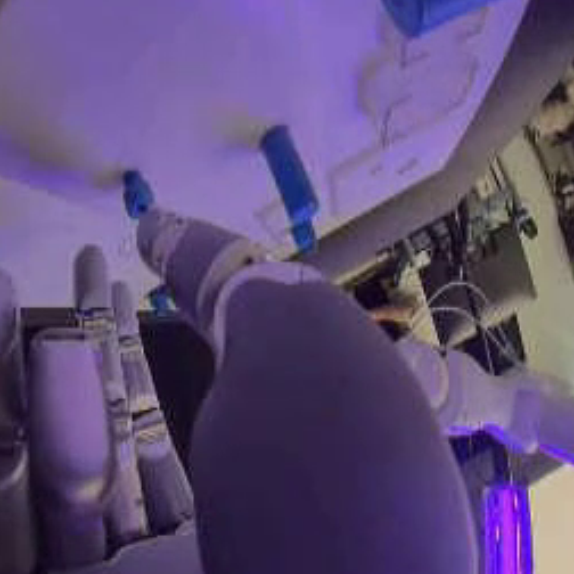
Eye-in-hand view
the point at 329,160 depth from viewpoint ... 0.23 m
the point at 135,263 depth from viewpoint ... 0.21 m
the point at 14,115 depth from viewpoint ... 0.07 m
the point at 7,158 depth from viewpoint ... 0.08 m
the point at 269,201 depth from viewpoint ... 0.23 m
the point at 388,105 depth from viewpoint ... 0.17 m
